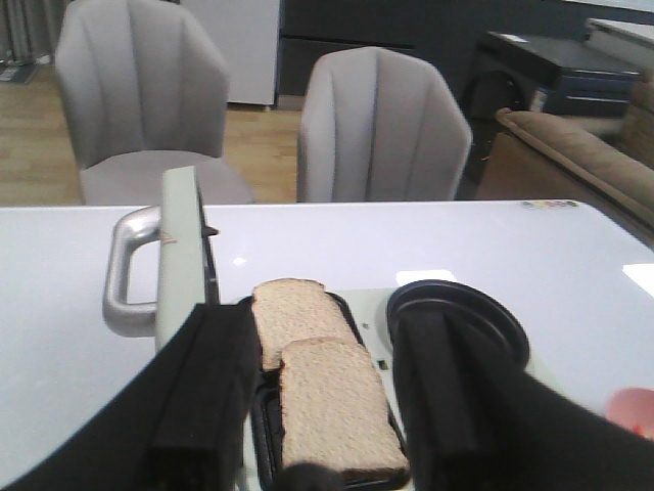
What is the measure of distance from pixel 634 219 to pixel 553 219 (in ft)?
1.840

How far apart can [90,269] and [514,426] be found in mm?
710

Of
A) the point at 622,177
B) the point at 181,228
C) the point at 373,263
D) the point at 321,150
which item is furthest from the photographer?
the point at 622,177

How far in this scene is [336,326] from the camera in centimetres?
56.0

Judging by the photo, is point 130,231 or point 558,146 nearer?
point 130,231

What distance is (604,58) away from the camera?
2195mm

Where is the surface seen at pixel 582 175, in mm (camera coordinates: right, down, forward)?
(786, -146, 1557)

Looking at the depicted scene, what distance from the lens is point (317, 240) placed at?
82.1 cm

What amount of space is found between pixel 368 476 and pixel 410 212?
58.7 centimetres

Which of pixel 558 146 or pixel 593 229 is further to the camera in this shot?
pixel 558 146

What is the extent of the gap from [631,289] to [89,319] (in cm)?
82.3

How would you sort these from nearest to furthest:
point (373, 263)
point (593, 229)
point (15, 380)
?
point (15, 380)
point (373, 263)
point (593, 229)

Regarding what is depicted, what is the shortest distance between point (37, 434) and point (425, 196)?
3.745 ft

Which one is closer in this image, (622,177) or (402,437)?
(402,437)

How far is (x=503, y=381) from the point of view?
82 mm

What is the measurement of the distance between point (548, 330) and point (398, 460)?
38.7 centimetres

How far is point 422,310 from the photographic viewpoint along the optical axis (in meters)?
0.626

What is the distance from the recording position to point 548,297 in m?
0.787

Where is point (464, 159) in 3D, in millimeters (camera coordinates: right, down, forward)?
(370, -172, 1360)

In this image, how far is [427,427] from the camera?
84 millimetres

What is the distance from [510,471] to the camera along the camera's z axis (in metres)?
0.072

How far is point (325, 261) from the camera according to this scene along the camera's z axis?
2.544 feet

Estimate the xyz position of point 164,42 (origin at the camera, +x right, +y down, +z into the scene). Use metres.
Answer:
(-0.498, -0.548, 1.536)
